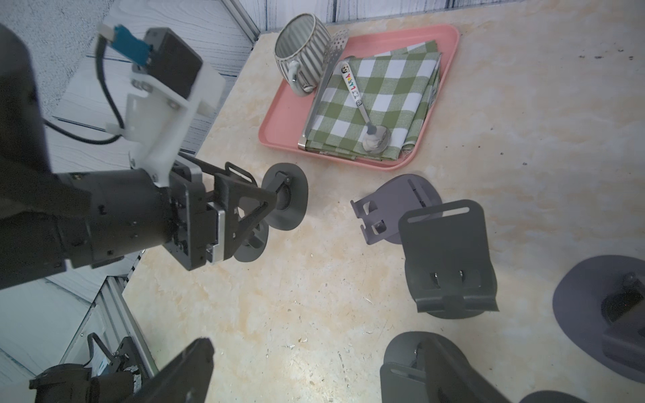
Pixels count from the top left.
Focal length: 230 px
Prompt: Forward gap along the approach axis between gripper tips and the grey striped mug located at (307, 52), in mm?
Response: 356

Prompt: need to line the fingers up with the pink tray located at (283, 125), which way, left or right?
Response: left

Prompt: Looking at this photo, what's the depth of the spoon located at (377, 139), in mm?
Response: 309

Prompt: Estimate the gripper-frame move that brings the fingertips to the green checked cloth located at (397, 76). Measure in mm.
Response: right by 112 / up by 108 / forward by 315

Prompt: Where do I need to move, side to side and up and down, to be pointing at the spoon located at (377, 139), in mm?
Response: right by 79 / up by 35

